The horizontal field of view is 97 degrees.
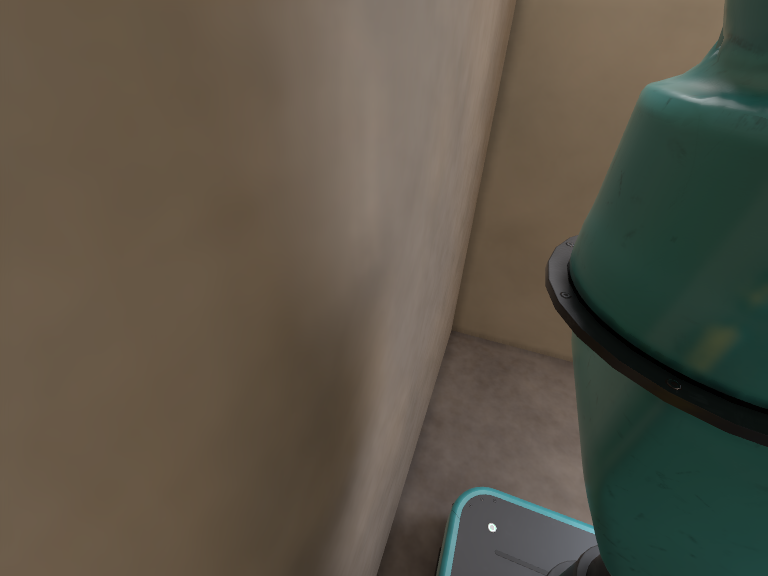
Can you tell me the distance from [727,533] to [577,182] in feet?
3.975

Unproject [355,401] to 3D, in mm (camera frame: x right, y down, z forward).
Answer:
(-28, 113, 340)

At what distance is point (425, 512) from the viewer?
1.107m

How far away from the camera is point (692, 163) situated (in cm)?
12.1

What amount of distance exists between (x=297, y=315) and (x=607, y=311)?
0.156 m

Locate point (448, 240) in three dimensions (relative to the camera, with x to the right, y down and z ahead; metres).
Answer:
(0.144, -0.106, 0.764)

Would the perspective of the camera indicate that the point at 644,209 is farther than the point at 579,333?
No

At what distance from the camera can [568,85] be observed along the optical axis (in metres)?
1.046

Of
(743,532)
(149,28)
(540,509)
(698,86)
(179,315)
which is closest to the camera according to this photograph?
(149,28)

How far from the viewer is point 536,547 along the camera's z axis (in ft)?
2.752

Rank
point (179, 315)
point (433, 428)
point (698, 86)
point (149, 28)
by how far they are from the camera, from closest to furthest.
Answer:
1. point (149, 28)
2. point (179, 315)
3. point (698, 86)
4. point (433, 428)

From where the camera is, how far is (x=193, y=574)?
152 mm

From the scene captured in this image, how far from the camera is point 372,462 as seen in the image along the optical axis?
0.506 meters

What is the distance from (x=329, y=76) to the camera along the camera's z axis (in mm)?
163

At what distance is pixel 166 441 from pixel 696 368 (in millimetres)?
204

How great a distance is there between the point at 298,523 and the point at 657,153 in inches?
12.64

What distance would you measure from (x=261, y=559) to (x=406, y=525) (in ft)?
3.435

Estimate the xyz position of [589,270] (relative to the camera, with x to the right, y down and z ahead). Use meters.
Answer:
(0.105, -0.009, 0.174)

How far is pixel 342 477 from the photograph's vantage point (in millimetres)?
361

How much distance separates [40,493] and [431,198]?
448 mm

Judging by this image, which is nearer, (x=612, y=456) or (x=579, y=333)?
(x=579, y=333)

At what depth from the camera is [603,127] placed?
1.075 meters

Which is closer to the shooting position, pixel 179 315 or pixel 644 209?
pixel 179 315
